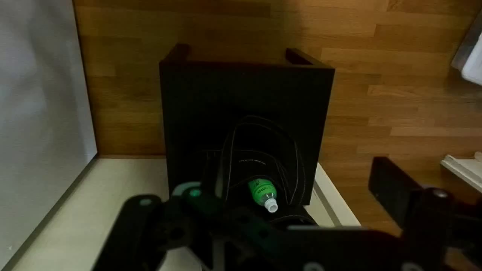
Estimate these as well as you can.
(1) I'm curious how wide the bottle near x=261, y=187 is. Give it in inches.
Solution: 2.4 in
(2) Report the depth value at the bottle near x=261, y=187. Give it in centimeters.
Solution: 72.8 cm
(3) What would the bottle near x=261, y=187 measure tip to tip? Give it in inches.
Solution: 3.9 in
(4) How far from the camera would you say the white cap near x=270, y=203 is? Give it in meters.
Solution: 0.696 m
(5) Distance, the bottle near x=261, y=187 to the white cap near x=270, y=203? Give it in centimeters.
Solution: 5.1 cm
